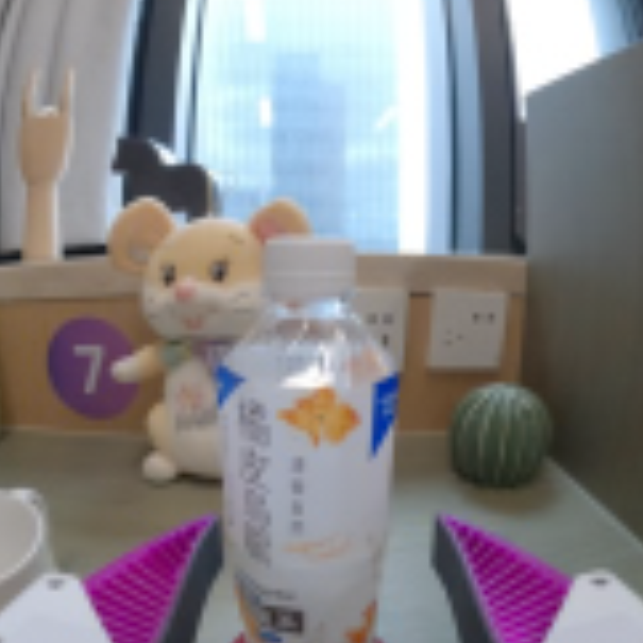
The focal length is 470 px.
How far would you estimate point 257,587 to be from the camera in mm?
151

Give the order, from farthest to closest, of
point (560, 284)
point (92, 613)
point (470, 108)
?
point (470, 108) > point (560, 284) > point (92, 613)

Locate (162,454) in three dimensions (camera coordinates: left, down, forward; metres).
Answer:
(0.146, 0.121, 0.397)

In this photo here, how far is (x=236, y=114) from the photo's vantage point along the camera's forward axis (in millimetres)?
1045

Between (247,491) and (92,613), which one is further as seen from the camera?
(247,491)

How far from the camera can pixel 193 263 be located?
0.379 m

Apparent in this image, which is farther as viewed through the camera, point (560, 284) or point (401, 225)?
point (401, 225)

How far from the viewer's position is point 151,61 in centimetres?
88.2

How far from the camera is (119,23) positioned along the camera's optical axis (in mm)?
718

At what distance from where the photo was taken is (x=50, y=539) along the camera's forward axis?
290 millimetres

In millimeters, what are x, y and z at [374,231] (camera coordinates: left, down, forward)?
(-132, -226, 1142)

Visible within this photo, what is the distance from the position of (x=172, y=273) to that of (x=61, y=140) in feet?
1.094

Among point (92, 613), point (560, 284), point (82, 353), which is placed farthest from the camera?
point (82, 353)

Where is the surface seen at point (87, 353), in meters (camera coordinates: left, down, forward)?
(0.260, 0.033, 0.470)

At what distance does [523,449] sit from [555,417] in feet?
0.286

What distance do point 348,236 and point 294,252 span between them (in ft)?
3.308

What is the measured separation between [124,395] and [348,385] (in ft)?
1.371

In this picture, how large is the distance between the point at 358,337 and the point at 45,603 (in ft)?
0.401

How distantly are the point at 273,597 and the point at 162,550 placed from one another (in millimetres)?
56

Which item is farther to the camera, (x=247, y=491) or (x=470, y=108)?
(x=470, y=108)

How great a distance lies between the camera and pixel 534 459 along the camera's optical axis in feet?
1.266

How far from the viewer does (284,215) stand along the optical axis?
390 millimetres

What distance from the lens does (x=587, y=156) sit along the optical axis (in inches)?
14.13
